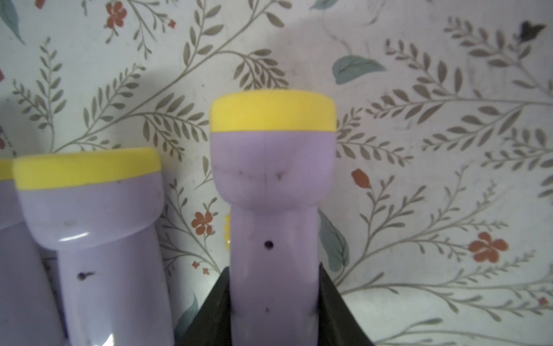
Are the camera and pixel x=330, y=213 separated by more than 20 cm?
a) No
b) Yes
a
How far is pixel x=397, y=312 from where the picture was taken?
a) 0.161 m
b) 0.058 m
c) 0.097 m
c
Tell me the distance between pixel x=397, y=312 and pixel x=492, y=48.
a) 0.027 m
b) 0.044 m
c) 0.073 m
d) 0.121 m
d
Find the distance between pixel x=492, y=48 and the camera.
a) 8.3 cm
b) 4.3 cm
a
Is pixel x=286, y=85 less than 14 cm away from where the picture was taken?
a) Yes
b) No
a
